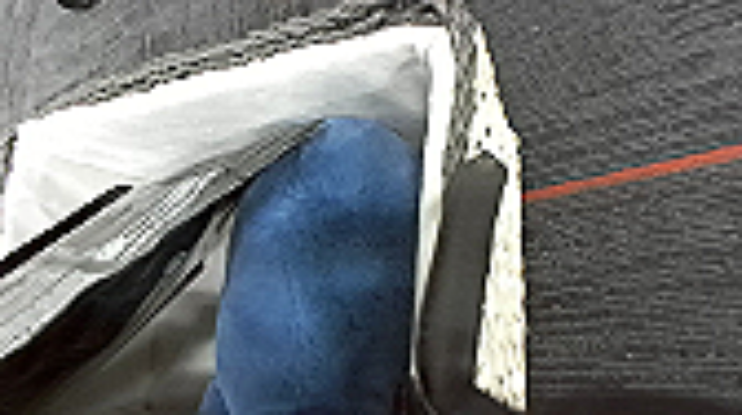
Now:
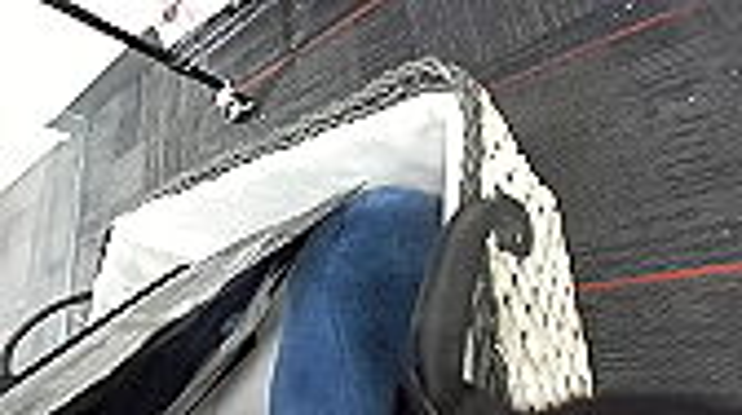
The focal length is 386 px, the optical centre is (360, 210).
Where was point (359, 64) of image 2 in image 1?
out of view
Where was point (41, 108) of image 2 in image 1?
out of view
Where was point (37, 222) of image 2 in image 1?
out of view
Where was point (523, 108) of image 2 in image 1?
out of view
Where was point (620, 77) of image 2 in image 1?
out of view
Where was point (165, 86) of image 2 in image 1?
out of view
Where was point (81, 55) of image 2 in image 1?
out of view
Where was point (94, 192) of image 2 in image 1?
out of view
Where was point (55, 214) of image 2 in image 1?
out of view
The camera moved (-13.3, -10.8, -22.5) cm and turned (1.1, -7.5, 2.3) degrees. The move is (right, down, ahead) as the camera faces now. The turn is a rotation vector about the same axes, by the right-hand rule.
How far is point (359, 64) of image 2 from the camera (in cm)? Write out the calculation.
In image 1: out of view, so can't triangulate
Estimated depth: about 79.1 cm
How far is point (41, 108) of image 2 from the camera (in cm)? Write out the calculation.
In image 1: out of view, so can't triangulate
Estimated depth: about 147.5 cm
